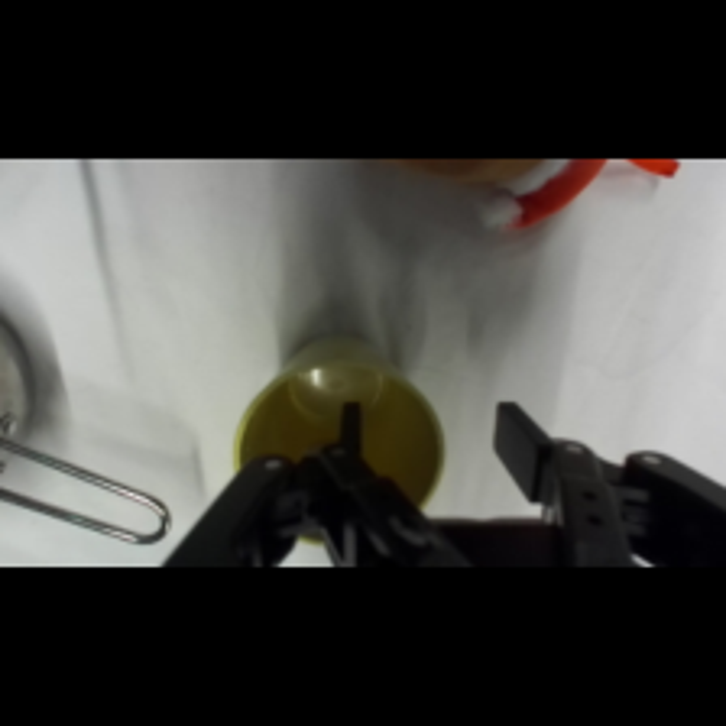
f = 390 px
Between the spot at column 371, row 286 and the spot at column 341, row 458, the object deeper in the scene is the spot at column 371, row 286.
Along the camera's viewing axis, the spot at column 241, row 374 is 22.0 cm out.
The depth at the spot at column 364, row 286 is 20.8 cm.
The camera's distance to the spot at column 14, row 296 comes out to 20.4 cm.
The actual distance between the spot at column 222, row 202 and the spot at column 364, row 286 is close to 8.2 cm.
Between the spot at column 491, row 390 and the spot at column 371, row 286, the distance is 9.2 cm.
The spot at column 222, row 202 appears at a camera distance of 19.3 cm.
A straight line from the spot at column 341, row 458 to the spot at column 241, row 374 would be 12.8 cm long.
